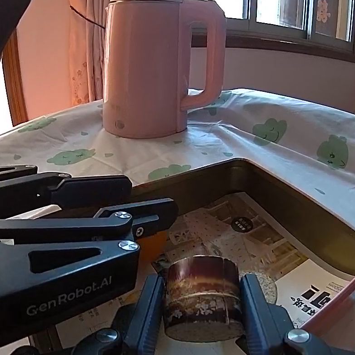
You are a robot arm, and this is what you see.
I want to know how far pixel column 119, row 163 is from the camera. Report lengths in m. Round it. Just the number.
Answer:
0.34
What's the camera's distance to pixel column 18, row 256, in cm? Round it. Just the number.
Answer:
7
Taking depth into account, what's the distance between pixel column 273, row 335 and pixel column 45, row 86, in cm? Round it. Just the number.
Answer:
110
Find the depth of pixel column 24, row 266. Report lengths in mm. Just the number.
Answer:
69
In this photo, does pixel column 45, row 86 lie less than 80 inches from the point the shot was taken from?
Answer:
yes
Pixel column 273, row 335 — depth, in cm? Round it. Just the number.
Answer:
7
